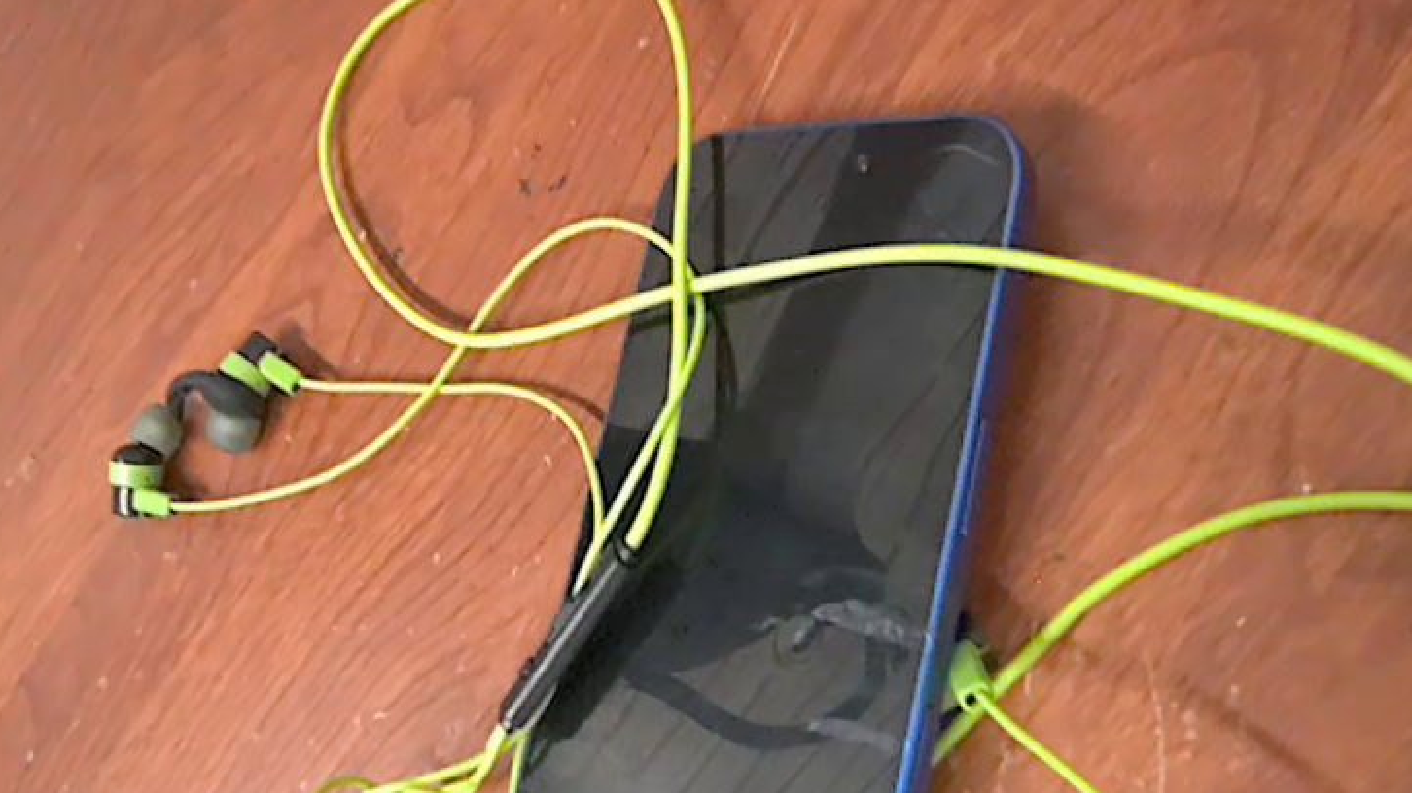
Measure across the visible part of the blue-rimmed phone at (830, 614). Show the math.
True size: about 5.8 cm
Edges: (595, 561), (959, 643)
Apparent size = sqrt((959 - 595)^2 + (643 - 561)^2) = 373 px
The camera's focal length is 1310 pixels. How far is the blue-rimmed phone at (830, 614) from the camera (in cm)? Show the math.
Depth = focal length * true size / apparent size = 1310 * 5.8 / 373 = 20.4 cm
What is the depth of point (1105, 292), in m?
0.204
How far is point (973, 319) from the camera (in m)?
0.199
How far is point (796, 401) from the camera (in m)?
0.213
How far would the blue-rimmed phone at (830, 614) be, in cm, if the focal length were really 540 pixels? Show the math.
Depth = focal length * true size / apparent size = 540 * 5.8 / 373 = 8.4 cm
